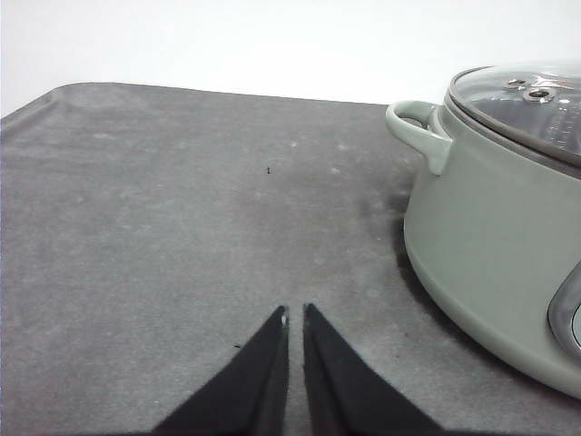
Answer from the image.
what's the real distance point x=38, y=411 to the steamer near x=490, y=235
[cm] No need to be exact. Digits only.
Answer:
26
Farther one, point x=95, y=410 or point x=15, y=324?
Answer:
point x=15, y=324
I want to know how far point x=501, y=181 is from point x=481, y=294. [cm] No need to be exact. Digits only.
Answer:
7
the depth at point x=501, y=181? [cm] No need to be exact. Digits only.
Answer:
22
For point x=34, y=251 and the steamer near x=490, y=235, which is farther from the camera?
Answer:
point x=34, y=251
